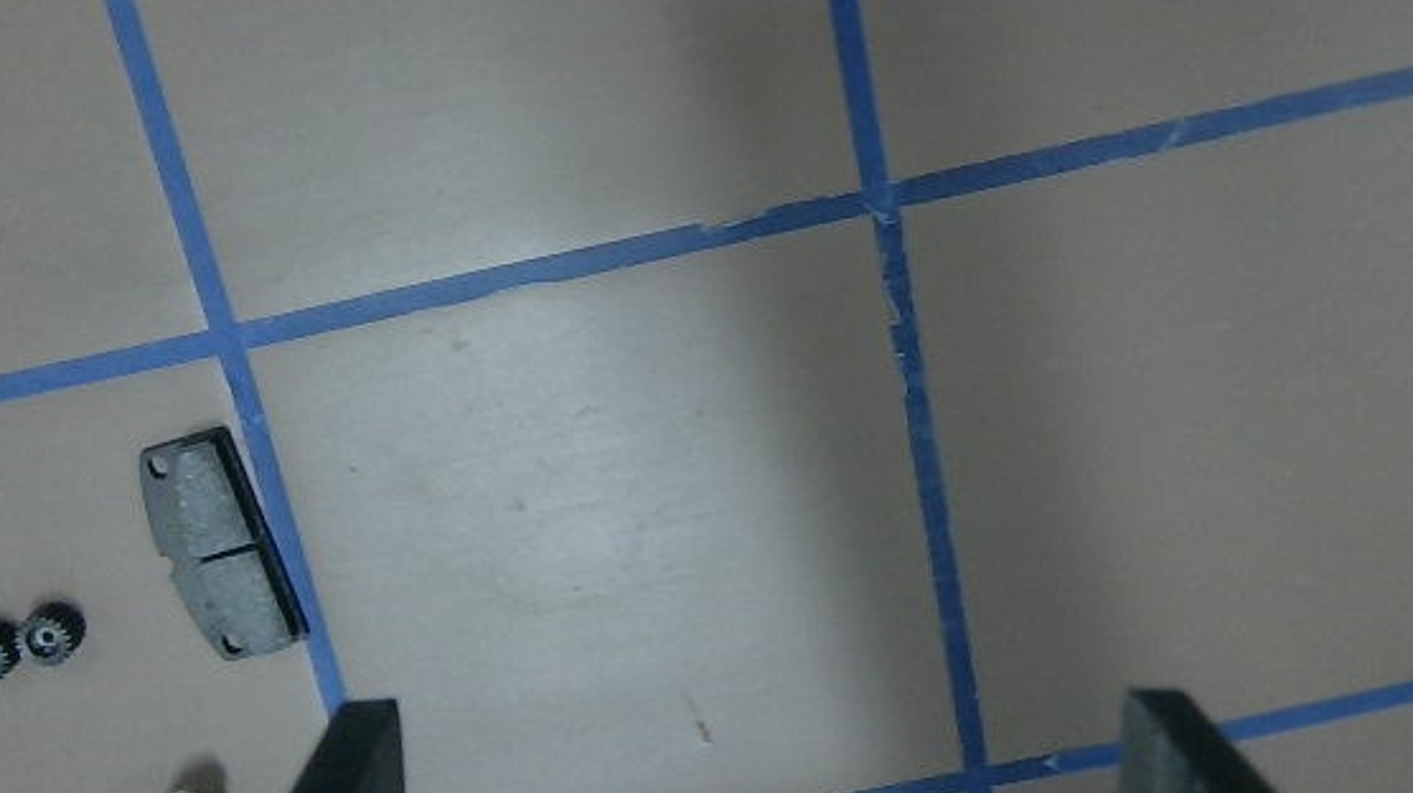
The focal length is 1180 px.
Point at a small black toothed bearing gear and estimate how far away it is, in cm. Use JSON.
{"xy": [54, 629], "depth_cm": 44.4}
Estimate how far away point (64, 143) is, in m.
0.411
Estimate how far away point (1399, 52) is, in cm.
40.5
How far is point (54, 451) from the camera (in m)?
0.437
